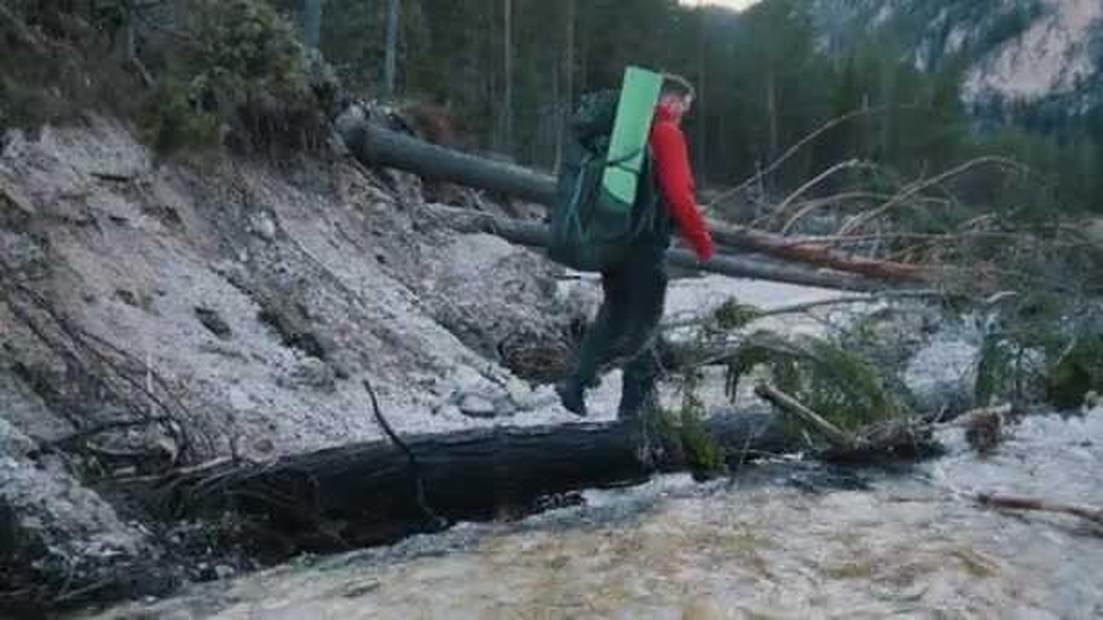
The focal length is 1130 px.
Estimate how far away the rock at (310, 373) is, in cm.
665.2
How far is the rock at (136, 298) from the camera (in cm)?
640.8
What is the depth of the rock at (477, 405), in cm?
726.2
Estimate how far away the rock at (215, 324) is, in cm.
674.2
